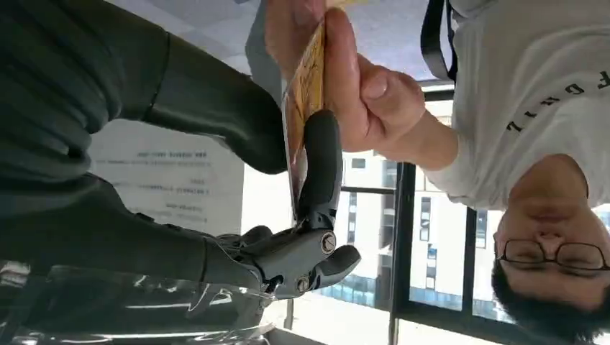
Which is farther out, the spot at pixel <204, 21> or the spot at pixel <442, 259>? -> the spot at pixel <442, 259>
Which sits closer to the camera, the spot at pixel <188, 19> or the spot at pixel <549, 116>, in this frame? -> the spot at pixel <549, 116>
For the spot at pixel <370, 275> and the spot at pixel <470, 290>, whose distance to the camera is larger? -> the spot at pixel <370, 275>
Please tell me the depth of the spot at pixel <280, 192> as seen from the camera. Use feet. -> 10.7 feet
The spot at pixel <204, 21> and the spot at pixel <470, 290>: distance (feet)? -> 10.3 feet
